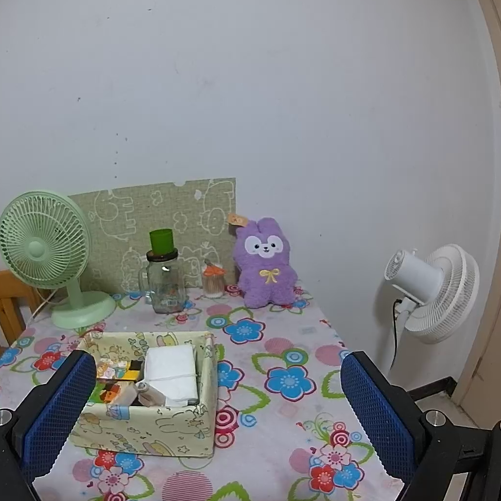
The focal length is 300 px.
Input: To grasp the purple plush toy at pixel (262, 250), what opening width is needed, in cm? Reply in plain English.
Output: The span of the purple plush toy at pixel (262, 250) from edge to edge is 11.8 cm.
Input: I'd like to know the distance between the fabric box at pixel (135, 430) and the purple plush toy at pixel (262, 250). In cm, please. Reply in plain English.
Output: Measured in 3D, the distance from the fabric box at pixel (135, 430) to the purple plush toy at pixel (262, 250) is 49.3 cm.
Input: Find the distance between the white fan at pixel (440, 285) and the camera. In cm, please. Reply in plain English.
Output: The white fan at pixel (440, 285) has a depth from the camera of 63.3 cm.
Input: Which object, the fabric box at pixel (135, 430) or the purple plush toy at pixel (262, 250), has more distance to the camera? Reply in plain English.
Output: Measured from the camera, the farther of the fabric box at pixel (135, 430) and the purple plush toy at pixel (262, 250) is the purple plush toy.
